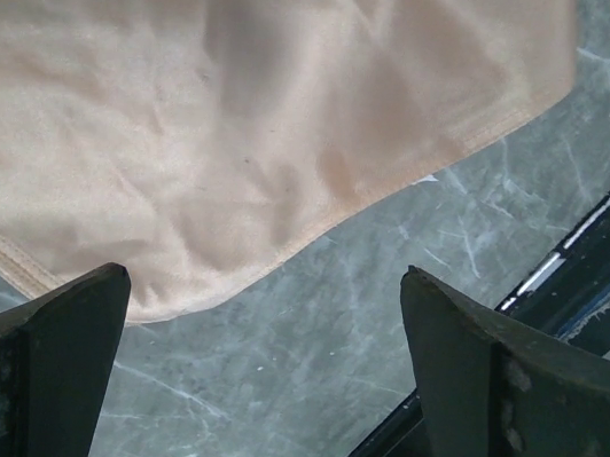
Judge whether point (164, 299) lies more than 10 cm away from the camera.
yes
How far away does point (381, 439) sit from the point where this was shot? I need it in cm. A rough figure will do.
Point (381, 439) lies at roughly 38 cm from the camera.
How far away from the viewer does point (354, 284) sit? I need it in cm. A rough figure will do.
From the viewpoint of this photo, point (354, 284) is 27 cm away.
What's the z-distance of point (403, 381) from the camera? I need it in cm. A rough figure will do.
Point (403, 381) has a depth from the camera of 34 cm.
Let me know the depth of point (319, 124). I need it in cm. A rough figure will do.
The depth of point (319, 124) is 21 cm.
what is distance of point (278, 284) to the camera
I need it in cm. A rough figure will do.
From the viewpoint of this photo, point (278, 284) is 26 cm away.
